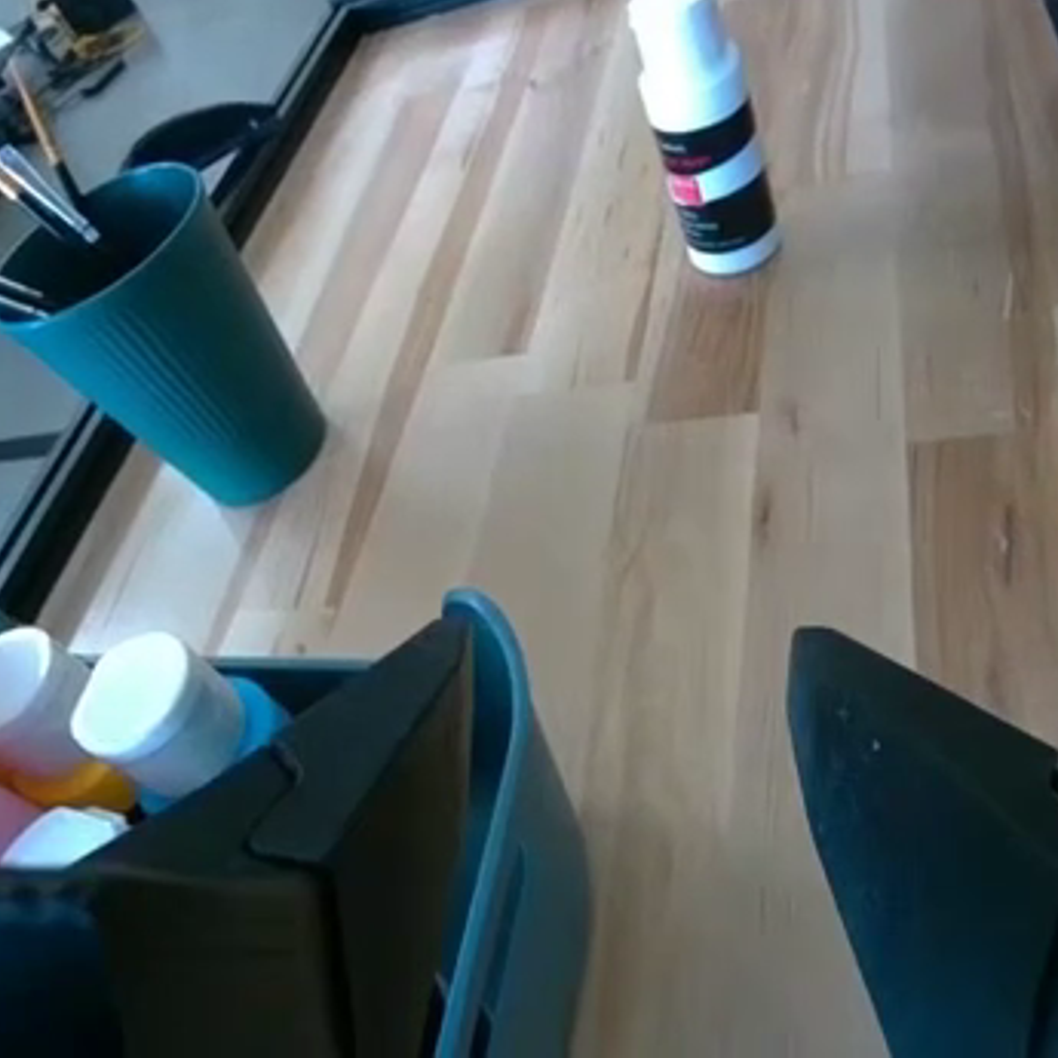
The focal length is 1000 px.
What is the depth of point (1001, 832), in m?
0.065
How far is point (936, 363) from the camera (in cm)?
30.5
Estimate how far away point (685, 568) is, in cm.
29.1
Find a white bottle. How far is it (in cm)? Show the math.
Location: (694, 62)
Edges: (658, 133), (748, 114)
Apparent size = √((748 − 658)² + (133 − 114)²) = 92 px
True size ≈ 3.0 cm
Depth = focal length × true size ÷ apparent size = 1000 × 3.0 ÷ 92 = 32.6 cm
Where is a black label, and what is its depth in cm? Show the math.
Location: (728, 225)
Edges: (684, 238), (772, 202)
Apparent size = √((772 − 684)² + (238 − 202)²) = 95 px
True size ≈ 3.3 cm
Depth = focal length × true size ÷ apparent size = 1000 × 3.3 ÷ 95 = 34.7 cm
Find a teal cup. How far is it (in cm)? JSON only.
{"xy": [161, 341], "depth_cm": 31.4}
